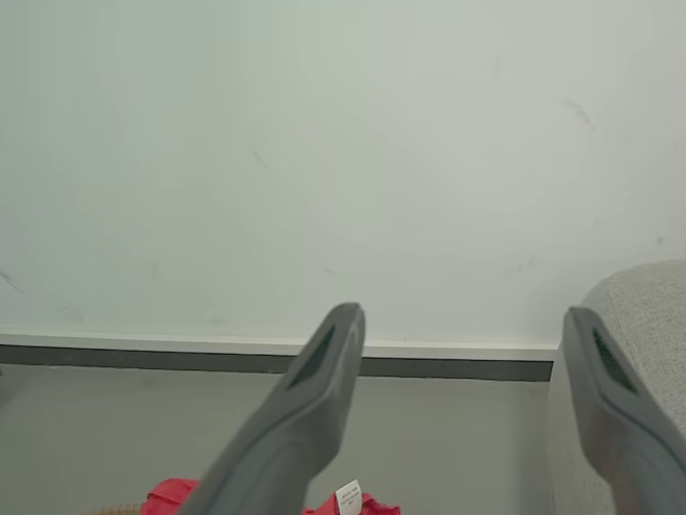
Point (380, 197) sits 0.717 metres from the camera.
Measured from the camera, point (463, 345) is 0.786 metres away.
Measured point to point, point (440, 409) and point (463, 345) are 0.105 metres apart.
The camera is separated from point (630, 147) by 0.589 metres.
Checking point (106, 400) against point (440, 409), the one with less depth is point (440, 409).
Point (181, 294) is at a depth of 0.887 metres.
In this image, the depth of point (117, 457) is roughly 0.791 metres.
